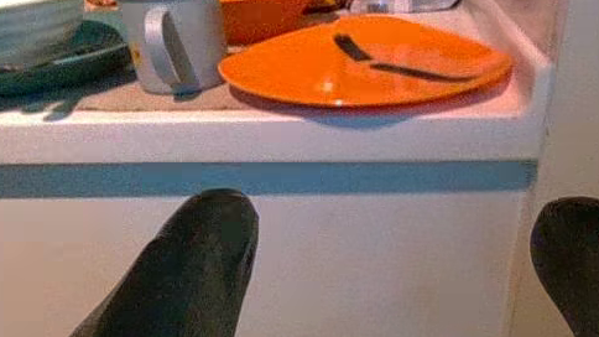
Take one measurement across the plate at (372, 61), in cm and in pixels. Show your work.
Real size: about 22.5 cm
Edges: (222, 61), (511, 61)
Size in the image = 511 - 222 = 289 px
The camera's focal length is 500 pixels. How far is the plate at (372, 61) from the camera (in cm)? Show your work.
Distance from the camera = focal length * real size / size in the image = 500 * 22.5 / 289 = 38.9 cm
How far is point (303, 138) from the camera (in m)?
0.340
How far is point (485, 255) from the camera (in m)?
0.394
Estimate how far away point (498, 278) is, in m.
0.404
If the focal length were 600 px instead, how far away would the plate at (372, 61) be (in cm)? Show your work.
Distance from the camera = focal length * real size / size in the image = 600 * 22.5 / 289 = 46.7 cm
